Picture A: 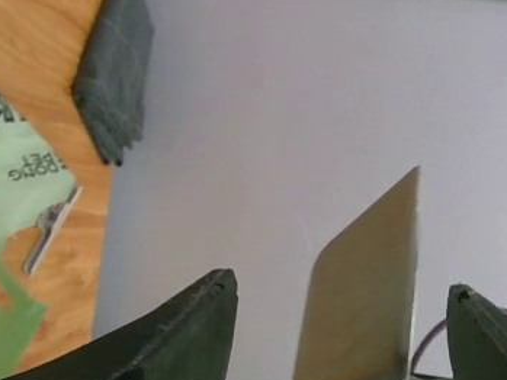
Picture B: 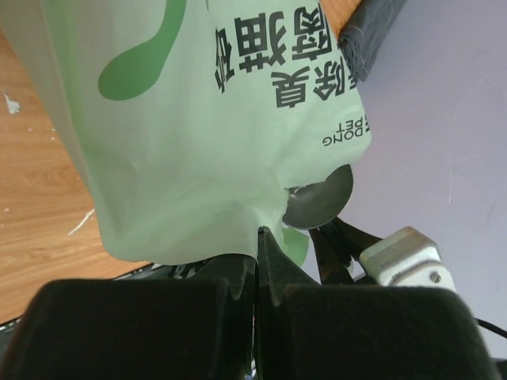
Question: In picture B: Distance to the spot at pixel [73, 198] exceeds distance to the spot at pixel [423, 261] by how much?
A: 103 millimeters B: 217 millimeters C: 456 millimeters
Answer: A

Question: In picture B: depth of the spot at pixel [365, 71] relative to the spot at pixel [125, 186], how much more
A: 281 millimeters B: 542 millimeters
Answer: B

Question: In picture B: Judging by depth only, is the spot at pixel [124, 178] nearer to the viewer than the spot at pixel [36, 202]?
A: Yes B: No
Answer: A

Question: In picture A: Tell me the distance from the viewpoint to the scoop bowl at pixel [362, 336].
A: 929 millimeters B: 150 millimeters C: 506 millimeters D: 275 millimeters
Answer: B

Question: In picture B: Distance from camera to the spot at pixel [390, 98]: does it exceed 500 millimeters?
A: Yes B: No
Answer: A

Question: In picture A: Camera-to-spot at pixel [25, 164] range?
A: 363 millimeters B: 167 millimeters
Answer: A

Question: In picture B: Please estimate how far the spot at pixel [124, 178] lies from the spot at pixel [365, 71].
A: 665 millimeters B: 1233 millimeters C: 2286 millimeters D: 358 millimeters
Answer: A

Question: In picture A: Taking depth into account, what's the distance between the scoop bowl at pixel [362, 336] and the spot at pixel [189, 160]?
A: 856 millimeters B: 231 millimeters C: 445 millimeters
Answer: A

